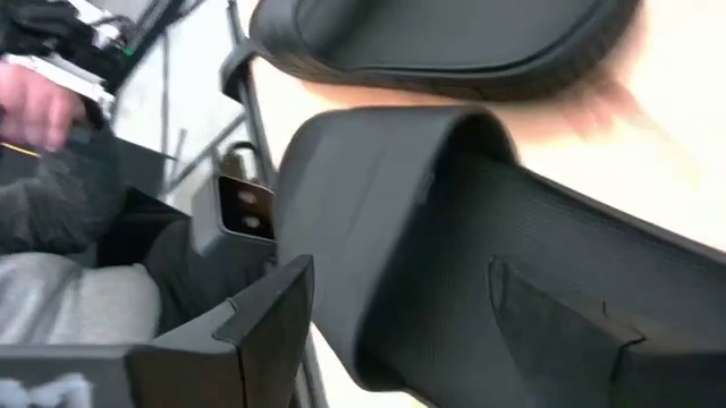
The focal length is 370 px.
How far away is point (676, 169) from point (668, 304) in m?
0.057

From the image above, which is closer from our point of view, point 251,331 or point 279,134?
point 251,331

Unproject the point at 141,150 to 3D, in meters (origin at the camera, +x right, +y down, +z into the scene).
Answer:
(-1.247, -0.301, 2.040)

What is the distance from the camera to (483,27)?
0.154 meters

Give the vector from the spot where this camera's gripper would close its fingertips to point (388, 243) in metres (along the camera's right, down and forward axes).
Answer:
(-0.003, -0.006, 0.013)

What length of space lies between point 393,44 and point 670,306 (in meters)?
0.156

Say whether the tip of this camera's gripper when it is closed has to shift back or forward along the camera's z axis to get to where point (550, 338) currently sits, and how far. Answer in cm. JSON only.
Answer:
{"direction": "back", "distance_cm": 3.5}

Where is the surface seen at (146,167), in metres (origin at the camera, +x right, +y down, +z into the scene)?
(-1.214, -0.206, 2.038)

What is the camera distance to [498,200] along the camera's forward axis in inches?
4.98

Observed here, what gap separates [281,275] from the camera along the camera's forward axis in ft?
0.282

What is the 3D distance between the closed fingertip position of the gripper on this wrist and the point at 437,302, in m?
0.029

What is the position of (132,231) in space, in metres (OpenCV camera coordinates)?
(-0.441, 0.053, 0.692)

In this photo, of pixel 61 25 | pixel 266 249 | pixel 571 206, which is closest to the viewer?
pixel 571 206

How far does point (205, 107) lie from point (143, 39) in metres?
1.723

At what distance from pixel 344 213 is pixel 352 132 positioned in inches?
1.50

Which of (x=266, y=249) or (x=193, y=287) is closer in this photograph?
(x=266, y=249)

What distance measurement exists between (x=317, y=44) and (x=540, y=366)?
0.187 m

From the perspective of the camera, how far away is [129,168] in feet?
6.461

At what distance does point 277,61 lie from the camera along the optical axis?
25.1 cm

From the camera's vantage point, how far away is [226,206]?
8.05 inches

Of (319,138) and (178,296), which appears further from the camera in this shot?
(178,296)

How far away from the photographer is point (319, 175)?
6.59 inches

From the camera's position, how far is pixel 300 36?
196 millimetres

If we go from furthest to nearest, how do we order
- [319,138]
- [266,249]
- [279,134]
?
[279,134] → [266,249] → [319,138]

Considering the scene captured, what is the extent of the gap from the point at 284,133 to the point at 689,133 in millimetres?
223

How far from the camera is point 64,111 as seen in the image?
1.394 ft

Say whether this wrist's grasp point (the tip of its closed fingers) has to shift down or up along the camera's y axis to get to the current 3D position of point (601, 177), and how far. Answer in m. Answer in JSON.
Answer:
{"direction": "up", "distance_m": 0.029}
